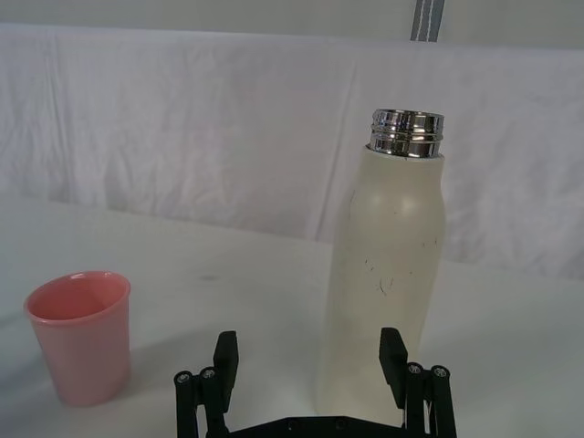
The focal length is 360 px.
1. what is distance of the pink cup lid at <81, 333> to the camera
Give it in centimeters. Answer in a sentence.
The pink cup lid at <81, 333> has a depth from the camera of 23.8 centimeters.
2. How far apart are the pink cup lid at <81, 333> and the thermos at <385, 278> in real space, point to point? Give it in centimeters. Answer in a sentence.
Going straight from the pink cup lid at <81, 333> to the thermos at <385, 278> covers 20.2 centimeters.
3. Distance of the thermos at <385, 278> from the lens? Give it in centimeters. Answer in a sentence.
From where the picture was taken, the thermos at <385, 278> is about 20.5 centimeters away.
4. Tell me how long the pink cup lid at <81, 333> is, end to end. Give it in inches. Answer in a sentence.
The true length of the pink cup lid at <81, 333>, not its pixel size, is 3.9 inches.
